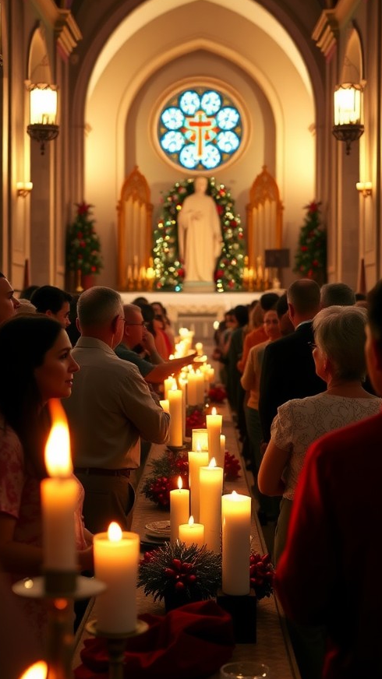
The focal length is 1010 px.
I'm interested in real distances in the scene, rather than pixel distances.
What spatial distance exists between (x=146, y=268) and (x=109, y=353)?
56.2ft

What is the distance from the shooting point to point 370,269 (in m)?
13.8

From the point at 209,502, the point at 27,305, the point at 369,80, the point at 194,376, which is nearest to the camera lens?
the point at 209,502

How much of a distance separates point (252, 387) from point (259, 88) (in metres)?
15.3

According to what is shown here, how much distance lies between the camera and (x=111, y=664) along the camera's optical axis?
1435mm

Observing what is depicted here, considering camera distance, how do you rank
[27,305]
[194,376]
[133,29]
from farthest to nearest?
[133,29]
[194,376]
[27,305]

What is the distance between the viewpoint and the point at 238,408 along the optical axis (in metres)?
11.2

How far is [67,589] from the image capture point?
1.19 metres

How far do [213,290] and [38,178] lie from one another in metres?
5.74

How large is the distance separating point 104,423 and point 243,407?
6182mm

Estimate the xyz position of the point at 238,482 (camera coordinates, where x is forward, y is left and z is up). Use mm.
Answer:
(5235, -248, -739)

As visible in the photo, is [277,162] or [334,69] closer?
[334,69]

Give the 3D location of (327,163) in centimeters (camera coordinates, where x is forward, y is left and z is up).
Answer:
(1840, -250, 322)

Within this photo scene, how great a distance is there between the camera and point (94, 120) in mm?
21953

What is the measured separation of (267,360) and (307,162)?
57.2ft

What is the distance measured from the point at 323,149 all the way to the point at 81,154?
459 centimetres

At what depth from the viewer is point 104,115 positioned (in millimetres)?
21966

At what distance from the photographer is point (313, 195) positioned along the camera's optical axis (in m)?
21.5

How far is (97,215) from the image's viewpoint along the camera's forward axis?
21619mm

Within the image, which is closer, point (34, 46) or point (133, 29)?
point (34, 46)

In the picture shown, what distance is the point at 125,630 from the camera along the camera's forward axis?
1.51 m

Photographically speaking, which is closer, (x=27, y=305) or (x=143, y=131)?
(x=27, y=305)

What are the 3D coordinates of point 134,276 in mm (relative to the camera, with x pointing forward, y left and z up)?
(21054, 1177, 1307)
